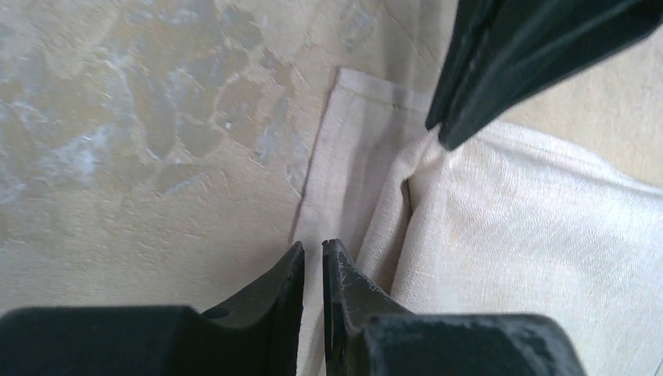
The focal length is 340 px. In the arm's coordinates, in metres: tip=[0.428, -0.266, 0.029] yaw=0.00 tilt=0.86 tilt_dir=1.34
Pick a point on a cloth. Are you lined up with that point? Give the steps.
Cloth: at (500, 226)
Where the gripper would land, going straight down: (313, 243)
Gap right in the image: about 0.104 m
Gap up in the image: about 0.006 m
Image right, in the arm's axes = (cos(yaw), sin(yaw)) = (cos(0.00), sin(0.00)) = (1.000, 0.000)
Image up, in the arm's axes = (-sin(yaw), cos(yaw)) = (0.000, 1.000)
Move = gap right * image right + gap up * image up = 0.104 * (1.000, 0.000) + 0.006 * (0.000, 1.000) = (0.104, 0.006) m
Target = tip + move = (0.428, -0.266) + (0.104, 0.006) = (0.532, -0.260) m
Length of the move = sqrt(0.104^2 + 0.006^2) = 0.104 m
Lined up (within 0.02 m)? 0.104 >= 0.02, so no
